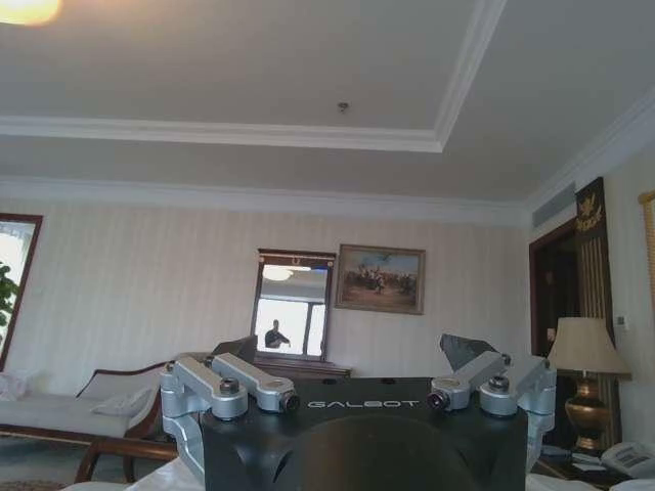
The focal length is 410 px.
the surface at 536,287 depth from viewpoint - 3.5 m
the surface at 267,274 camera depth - 3.8 m
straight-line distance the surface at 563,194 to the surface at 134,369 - 4.0 m
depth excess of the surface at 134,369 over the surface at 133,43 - 1.5 m
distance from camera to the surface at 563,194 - 3.1 m
